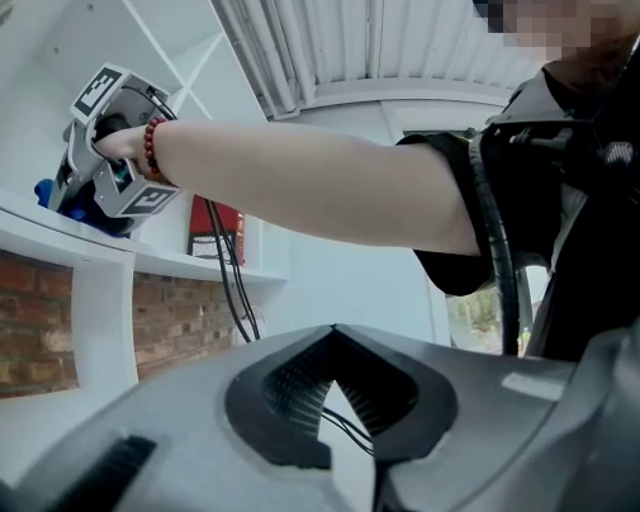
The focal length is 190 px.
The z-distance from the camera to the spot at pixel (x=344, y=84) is 1.31 m.
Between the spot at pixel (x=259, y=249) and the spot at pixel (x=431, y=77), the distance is 2.19 m.
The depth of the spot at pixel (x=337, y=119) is 1.41 m.
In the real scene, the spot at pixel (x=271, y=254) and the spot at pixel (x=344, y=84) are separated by 1.64 m, point to point.
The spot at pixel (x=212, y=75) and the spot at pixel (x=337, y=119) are 1.25 m apart.
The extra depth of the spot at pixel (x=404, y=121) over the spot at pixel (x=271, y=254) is 0.58 m.
